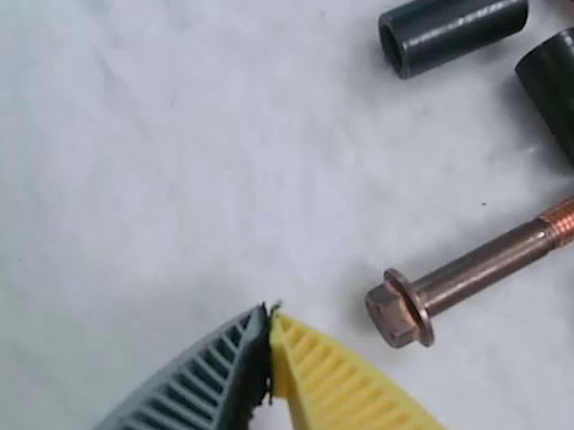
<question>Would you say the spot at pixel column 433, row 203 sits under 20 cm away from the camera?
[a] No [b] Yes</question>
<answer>[b]</answer>
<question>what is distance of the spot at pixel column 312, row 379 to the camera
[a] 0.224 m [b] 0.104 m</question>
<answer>[b]</answer>
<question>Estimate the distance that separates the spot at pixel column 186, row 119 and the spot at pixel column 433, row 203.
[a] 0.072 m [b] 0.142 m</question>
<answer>[a]</answer>
